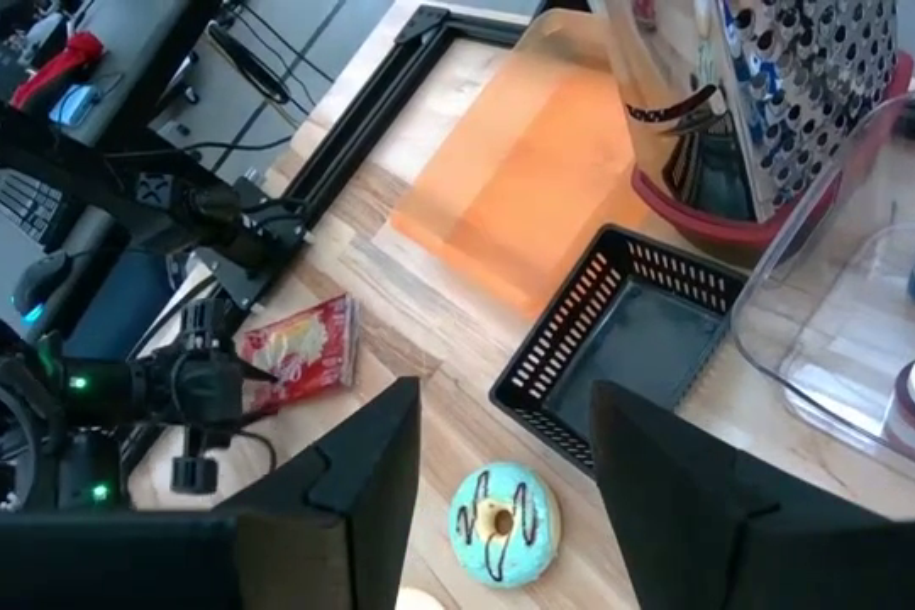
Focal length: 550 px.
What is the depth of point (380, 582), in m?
0.08
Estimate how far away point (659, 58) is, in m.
0.26
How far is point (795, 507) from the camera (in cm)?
5.9
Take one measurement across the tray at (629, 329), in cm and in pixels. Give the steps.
Actual span ≈ 15.7 cm
Edge pixels: (550, 446), (682, 251)
Span in the image = √((682 − 550)² + (446 − 251)²) = 235 px
